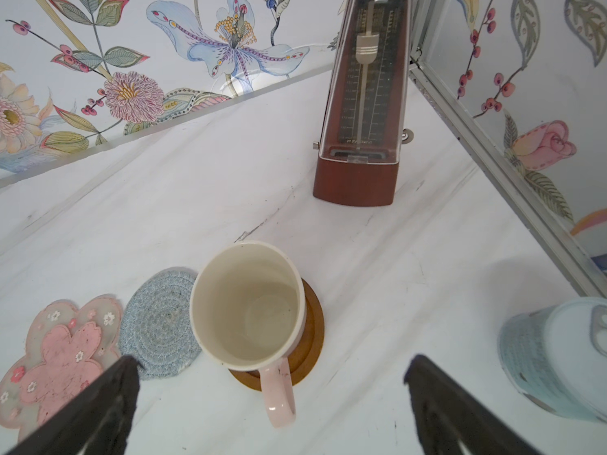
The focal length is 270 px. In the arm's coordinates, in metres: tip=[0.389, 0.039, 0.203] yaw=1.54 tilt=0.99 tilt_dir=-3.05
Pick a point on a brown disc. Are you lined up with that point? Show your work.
Brown disc: at (303, 357)
Spot straight below the gripper: (302, 376)
Error right in the image: about 0.002 m
Error up in the image: about 0.014 m
Image right, in the arm's axes = (cos(yaw), sin(yaw)) = (cos(1.54), sin(1.54)) = (0.031, 1.000)
Image up, in the arm's axes = (-sin(yaw), cos(yaw)) = (-1.000, 0.031)
Move = error right * image right + error up * image up = 0.002 * (0.031, 1.000) + 0.014 * (-1.000, 0.031) = (-0.014, 0.002) m
New position = tip + move = (0.389, 0.039) + (-0.014, 0.002) = (0.375, 0.041) m
Length of the move = sqrt((-0.014)^2 + 0.002^2) = 0.014 m
Lined up (within 0.02 m)? 0.014 < 0.02, so yes
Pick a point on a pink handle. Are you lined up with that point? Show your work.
Pink handle: at (276, 375)
Spot straight below the gripper: (302, 376)
Error right in the image: about -0.011 m
Error up in the image: about 0.000 m
Image right, in the arm's axes = (cos(yaw), sin(yaw)) = (cos(1.54), sin(1.54)) = (0.031, 1.000)
Image up, in the arm's axes = (-sin(yaw), cos(yaw)) = (-1.000, 0.031)
Move = error right * image right + error up * image up = -0.011 * (0.031, 1.000) + 0.000 * (-1.000, 0.031) = (0.000, -0.011) m
New position = tip + move = (0.389, 0.039) + (0.000, -0.011) = (0.389, 0.028) m
Length of the move = sqrt(0.000^2 + (-0.011)^2) = 0.011 m
Lined up (within 0.02 m)? 0.011 < 0.02, so yes
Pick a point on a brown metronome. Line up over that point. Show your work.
Brown metronome: at (362, 135)
Spot straight below the gripper: (302, 376)
Error right in the image: about 0.075 m
Error up in the image: about 0.187 m
Image right, in the arm's axes = (cos(yaw), sin(yaw)) = (cos(1.54), sin(1.54)) = (0.031, 1.000)
Image up, in the arm's axes = (-sin(yaw), cos(yaw)) = (-1.000, 0.031)
Move = error right * image right + error up * image up = 0.075 * (0.031, 1.000) + 0.187 * (-1.000, 0.031) = (-0.185, 0.081) m
New position = tip + move = (0.389, 0.039) + (-0.185, 0.081) = (0.204, 0.120) m
Length of the move = sqrt((-0.185)^2 + 0.081^2) = 0.202 m
Lined up before the move (within 0.02 m)? 0.202 >= 0.02, so no
